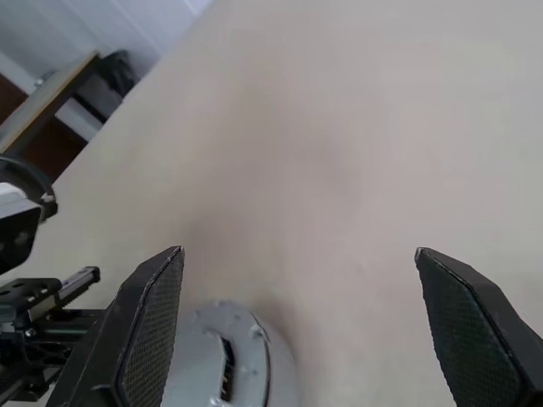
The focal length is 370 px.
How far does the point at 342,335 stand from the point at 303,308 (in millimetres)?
28

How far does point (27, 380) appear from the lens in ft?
0.614

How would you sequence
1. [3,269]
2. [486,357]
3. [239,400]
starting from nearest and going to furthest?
[486,357] → [239,400] → [3,269]

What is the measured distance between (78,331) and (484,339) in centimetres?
19.8

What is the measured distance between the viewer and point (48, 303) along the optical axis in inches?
8.17

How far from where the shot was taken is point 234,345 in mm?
165

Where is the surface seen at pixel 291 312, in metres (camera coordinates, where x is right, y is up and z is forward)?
(0.011, -0.058, 0.194)

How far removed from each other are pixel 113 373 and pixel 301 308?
0.143m

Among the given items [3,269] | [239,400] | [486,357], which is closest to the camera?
[486,357]

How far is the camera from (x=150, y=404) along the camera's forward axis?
68 millimetres

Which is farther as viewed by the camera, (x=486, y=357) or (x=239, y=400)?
(x=239, y=400)

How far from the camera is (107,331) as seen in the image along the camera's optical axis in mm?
66

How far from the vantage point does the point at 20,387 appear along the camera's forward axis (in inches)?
7.28

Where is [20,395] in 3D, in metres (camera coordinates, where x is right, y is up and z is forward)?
(-0.133, -0.102, 0.187)

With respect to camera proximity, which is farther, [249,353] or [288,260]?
[288,260]

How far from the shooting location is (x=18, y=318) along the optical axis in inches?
7.36

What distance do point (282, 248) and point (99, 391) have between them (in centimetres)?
17.5

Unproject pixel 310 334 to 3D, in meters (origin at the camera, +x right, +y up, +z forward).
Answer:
(0.019, -0.064, 0.179)

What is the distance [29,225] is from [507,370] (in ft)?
0.754

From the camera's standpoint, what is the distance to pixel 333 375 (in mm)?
161

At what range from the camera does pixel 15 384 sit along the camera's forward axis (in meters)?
0.183

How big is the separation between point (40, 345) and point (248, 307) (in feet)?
0.375
